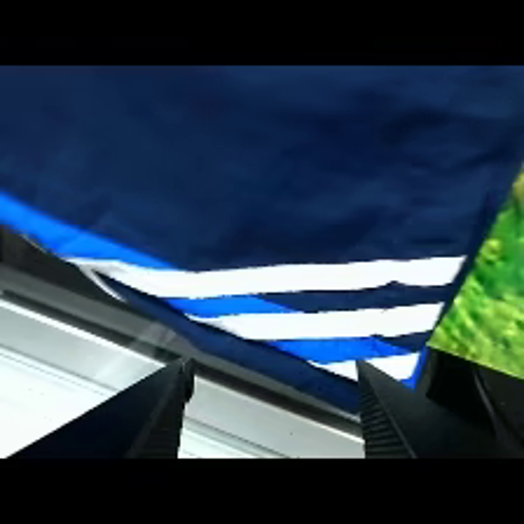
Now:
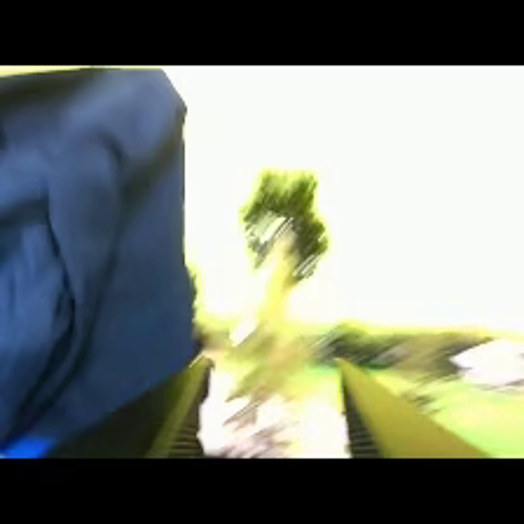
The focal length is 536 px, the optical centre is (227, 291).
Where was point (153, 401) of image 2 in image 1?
on the gripper
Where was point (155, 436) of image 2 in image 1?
on the gripper
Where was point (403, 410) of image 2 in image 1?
on the gripper
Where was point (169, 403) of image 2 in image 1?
on the gripper
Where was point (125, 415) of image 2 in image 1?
on the gripper
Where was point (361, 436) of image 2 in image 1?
on the gripper
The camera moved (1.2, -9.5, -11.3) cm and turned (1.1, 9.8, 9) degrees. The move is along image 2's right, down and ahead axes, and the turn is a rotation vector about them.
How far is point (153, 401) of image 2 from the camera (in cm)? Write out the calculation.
Same point in image 1: it moves with the camera, so can't triangulate
Estimated depth ≈ 13.0 cm
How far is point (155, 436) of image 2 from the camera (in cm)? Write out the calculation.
Same point in image 1: it moves with the camera, so can't triangulate
Estimated depth ≈ 11.4 cm
